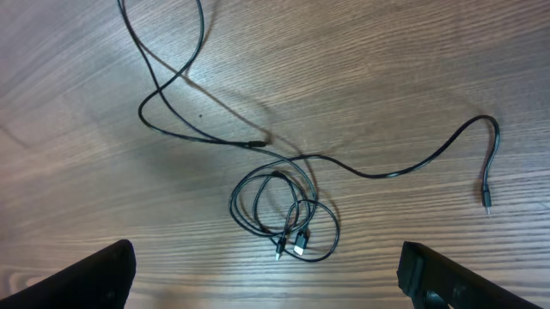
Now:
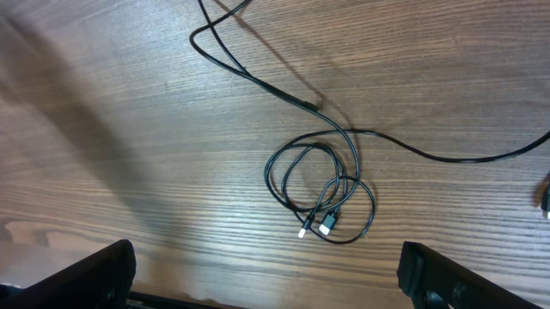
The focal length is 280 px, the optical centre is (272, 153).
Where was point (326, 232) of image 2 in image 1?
[300, 252]
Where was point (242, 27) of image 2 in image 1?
[188, 84]
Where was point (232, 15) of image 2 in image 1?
[179, 76]
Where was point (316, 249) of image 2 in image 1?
[297, 269]
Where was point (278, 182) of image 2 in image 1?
[249, 211]
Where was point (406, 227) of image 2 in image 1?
[370, 237]
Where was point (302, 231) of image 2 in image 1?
[276, 255]
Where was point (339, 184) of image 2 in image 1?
[299, 207]
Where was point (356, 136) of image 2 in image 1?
[306, 161]
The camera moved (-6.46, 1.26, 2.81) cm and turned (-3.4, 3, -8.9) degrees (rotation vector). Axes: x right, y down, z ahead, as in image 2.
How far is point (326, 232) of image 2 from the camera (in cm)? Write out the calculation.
In image 1: (300, 252)
Lens distortion: small
Without the rotation = (300, 252) rotated by (3.4, -3, 8.9) degrees = (271, 235)
Disparity in x = 271 - 326 = -55 px
Pixels from centre = 271 - 272 = -1 px
Depth = (focal length * move right - pixels from centre * move ahead) / disparity = (280 * (-6.46) - (-1) * 2.81) / (-55) = (-1808.8 - (-2.81)) / (-55) = -1805.99 / (-55) = 32.8 cm
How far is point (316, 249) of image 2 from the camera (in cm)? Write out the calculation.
In image 1: (297, 269)
Lens distortion: small
Without the rotation = (297, 269) rotated by (3.4, -3, 8.9) degrees = (265, 251)
Disparity in x = 265 - 316 = -51 px
Pixels from centre = 265 - 272 = -7 px
Depth = (focal length * move right - pixels from centre * move ahead) / disparity = (280 * (-6.46) - (-7) * 2.81) / (-51) = (-1808.8 - (-19.67)) / (-51) = -1789.13 / (-51) = 35.1 cm
